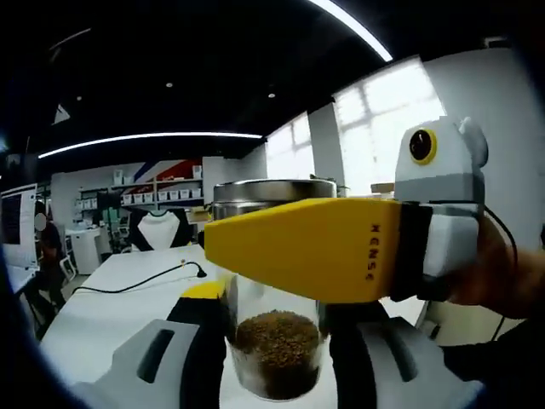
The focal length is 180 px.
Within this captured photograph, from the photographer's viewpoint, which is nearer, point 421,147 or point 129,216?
point 421,147

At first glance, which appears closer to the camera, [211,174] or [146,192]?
[146,192]

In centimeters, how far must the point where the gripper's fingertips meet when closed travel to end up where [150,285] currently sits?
56.7

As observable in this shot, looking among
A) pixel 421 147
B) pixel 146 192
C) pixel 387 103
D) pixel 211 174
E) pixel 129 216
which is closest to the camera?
pixel 421 147

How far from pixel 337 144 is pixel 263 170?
95.51 inches

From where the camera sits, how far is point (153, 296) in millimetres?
365

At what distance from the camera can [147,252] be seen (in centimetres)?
84.7

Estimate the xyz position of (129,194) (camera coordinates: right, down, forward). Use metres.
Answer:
(-4.020, -0.225, 3.639)

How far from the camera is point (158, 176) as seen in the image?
4.165 metres

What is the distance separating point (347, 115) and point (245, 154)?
3.704 metres

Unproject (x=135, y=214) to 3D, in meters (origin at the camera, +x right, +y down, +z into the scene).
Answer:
(-0.976, 0.078, 0.946)

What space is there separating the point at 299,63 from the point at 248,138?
301.7cm

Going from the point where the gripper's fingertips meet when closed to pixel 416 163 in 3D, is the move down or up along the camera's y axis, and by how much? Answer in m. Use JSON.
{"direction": "up", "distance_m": 0.078}

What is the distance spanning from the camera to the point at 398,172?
0.114 metres

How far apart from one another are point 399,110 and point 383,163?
765mm

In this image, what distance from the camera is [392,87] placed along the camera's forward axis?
1649 mm

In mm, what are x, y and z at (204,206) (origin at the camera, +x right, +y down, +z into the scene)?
(-1297, 64, 3004)

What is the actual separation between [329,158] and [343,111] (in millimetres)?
829

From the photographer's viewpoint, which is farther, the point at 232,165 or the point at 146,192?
the point at 232,165

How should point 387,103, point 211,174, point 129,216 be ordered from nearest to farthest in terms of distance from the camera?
point 129,216 → point 387,103 → point 211,174

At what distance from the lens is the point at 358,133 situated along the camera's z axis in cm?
226.9

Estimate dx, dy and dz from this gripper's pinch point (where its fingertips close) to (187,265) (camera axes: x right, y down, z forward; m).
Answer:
(-0.375, 0.211, 0.528)

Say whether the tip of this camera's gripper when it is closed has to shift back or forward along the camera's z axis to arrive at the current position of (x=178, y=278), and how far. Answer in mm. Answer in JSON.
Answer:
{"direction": "forward", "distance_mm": 392}

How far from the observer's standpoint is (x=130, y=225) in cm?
89.0

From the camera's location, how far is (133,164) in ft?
12.488

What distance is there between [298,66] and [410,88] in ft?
5.174

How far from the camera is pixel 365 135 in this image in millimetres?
2179
